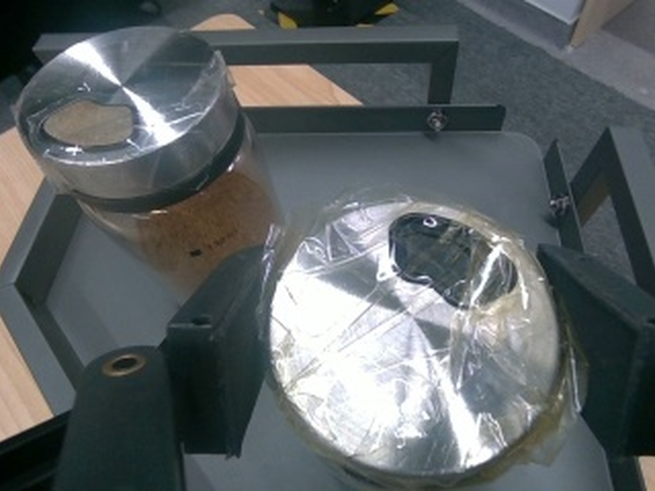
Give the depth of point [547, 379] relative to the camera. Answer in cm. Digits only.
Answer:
7.6
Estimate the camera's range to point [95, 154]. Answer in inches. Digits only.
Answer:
4.7
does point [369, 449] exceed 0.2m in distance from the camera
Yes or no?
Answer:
no
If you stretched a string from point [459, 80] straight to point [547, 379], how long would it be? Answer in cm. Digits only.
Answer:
173.4
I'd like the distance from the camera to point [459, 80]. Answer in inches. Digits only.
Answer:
63.9
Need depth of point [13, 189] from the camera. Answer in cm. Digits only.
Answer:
51.1
